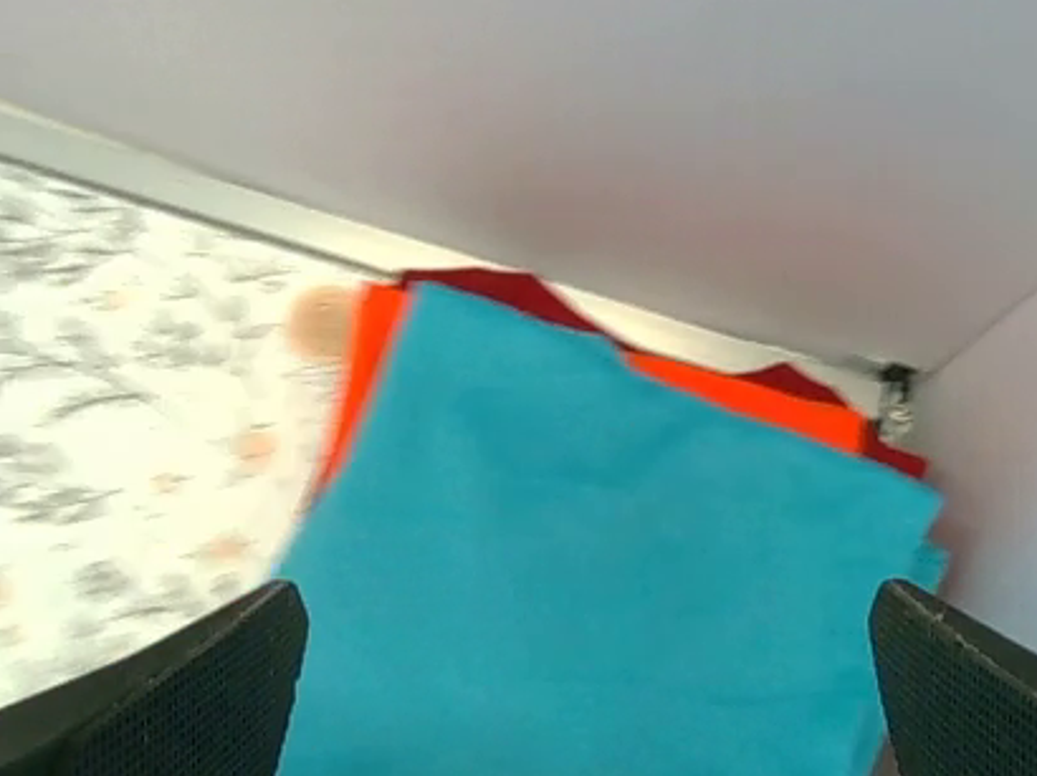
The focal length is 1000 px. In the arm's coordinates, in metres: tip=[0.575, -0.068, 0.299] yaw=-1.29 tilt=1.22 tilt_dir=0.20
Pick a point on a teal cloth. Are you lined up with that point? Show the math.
Teal cloth: pixel (590, 587)
Going straight down, the gripper lands at: (474, 726)
Offset right in the image: about 0.042 m
Offset up in the image: about 0.051 m
Image right, in the arm's axes = (cos(yaw), sin(yaw)) = (cos(-1.29), sin(-1.29)) = (0.277, -0.961)
Image up, in the arm's axes = (-sin(yaw), cos(yaw)) = (0.961, 0.277)
Move = offset right * image right + offset up * image up = 0.042 * (0.277, -0.961) + 0.051 * (0.961, 0.277) = (0.061, -0.026) m
New position = tip + move = (0.575, -0.068) + (0.061, -0.026) = (0.636, -0.094) m
Distance to move = sqrt(0.061^2 + (-0.026)^2) = 0.066 m
Lined up (within 0.02 m)? 0.066 >= 0.02, so no
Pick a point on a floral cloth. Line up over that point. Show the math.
Floral cloth: pixel (64, 388)
Going straight down, the gripper lands at: (474, 726)
Offset right in the image: about -0.176 m
Offset up in the image: about 0.143 m
Image right, in the arm's axes = (cos(yaw), sin(yaw)) = (cos(-1.29), sin(-1.29)) = (0.277, -0.961)
Image up, in the arm's axes = (-sin(yaw), cos(yaw)) = (0.961, 0.277)
Move = offset right * image right + offset up * image up = -0.176 * (0.277, -0.961) + 0.143 * (0.961, 0.277) = (0.089, 0.209) m
New position = tip + move = (0.575, -0.068) + (0.089, 0.209) = (0.664, 0.141) m
Distance to move = sqrt(0.089^2 + 0.209^2) = 0.227 m
Lined up before moving (within 0.02 m)? 0.227 >= 0.02, so no
